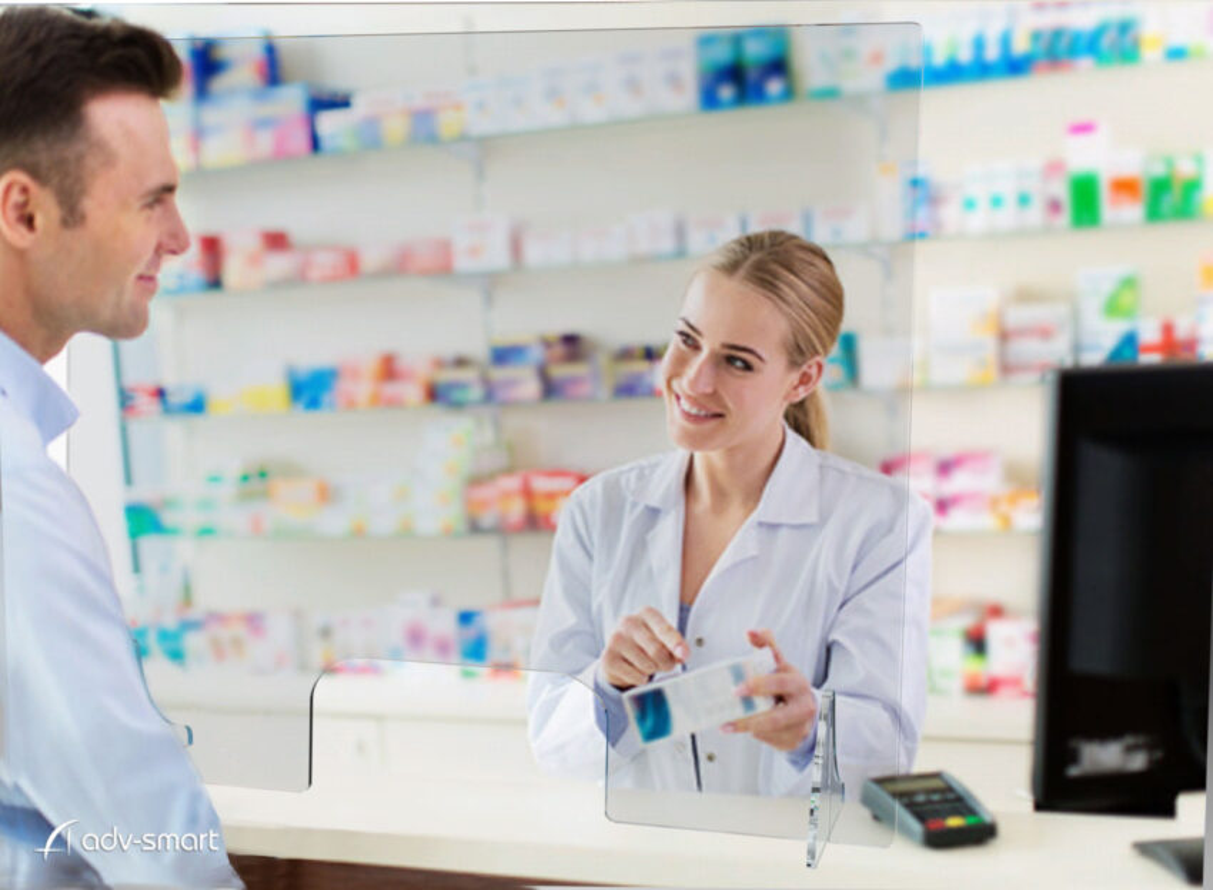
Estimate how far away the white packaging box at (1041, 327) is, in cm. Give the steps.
Endpoints: (1001, 324), (1074, 324)
Actual size: about 17.5 cm
Size in the image = 1074 - 1001 = 73 px
Focal length: about 1150 px
Distance = focal length * actual size / size in the image = 1150 * 17.5 / 73 = 275.7 cm
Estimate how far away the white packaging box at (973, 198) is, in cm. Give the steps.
Endpoints: (974, 169), (973, 235)
Actual size: about 15.9 cm
Size in the image = sqrt((974 - 973)^2 + (235 - 169)^2) = 66 px
Distance = focal length * actual size / size in the image = 1150 * 15.9 / 66 = 277.0 cm
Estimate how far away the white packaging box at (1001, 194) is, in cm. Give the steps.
Endpoints: (1001, 164), (1001, 232)
Actual size: about 16.3 cm
Size in the image = 232 - 164 = 68 px
Distance = focal length * actual size / size in the image = 1150 * 16.3 / 68 = 275.7 cm
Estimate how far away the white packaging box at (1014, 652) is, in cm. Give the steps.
Endpoints: (1011, 616), (1011, 696)
Actual size: about 19.0 cm
Size in the image = 696 - 616 = 80 px
Distance = focal length * actual size / size in the image = 1150 * 19.0 / 80 = 273.1 cm
